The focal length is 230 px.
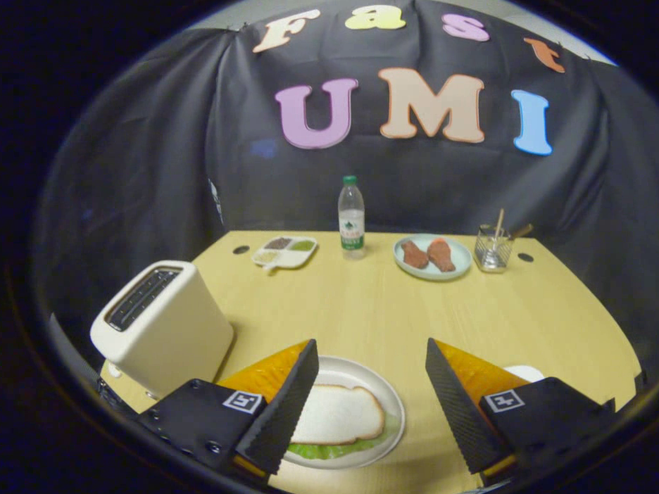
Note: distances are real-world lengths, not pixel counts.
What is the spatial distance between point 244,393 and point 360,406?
23.2 cm

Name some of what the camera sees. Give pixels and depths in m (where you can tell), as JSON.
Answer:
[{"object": "plate", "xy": [393, 402], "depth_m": 0.214}, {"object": "leafy greens", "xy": [335, 449]}, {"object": "bench", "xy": [374, 304], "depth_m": 0.435}]

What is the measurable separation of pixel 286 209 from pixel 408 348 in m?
0.737

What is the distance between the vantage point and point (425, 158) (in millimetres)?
690

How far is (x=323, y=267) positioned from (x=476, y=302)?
0.379 metres

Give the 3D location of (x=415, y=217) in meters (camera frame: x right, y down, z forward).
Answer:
(0.310, -0.129, 0.794)

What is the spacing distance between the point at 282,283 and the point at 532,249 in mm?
816

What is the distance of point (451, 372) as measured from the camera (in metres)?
0.083

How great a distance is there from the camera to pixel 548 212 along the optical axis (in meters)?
0.589

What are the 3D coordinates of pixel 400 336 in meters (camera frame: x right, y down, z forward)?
(0.112, 0.173, 0.345)

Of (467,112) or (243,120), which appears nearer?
(467,112)

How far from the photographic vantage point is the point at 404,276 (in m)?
0.517

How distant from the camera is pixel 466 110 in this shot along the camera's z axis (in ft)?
1.820

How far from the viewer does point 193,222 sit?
84.1cm

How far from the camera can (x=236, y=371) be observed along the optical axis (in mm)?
299

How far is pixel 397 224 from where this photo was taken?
825 mm

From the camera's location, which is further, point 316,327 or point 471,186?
point 471,186

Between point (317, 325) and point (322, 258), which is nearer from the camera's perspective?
point (317, 325)
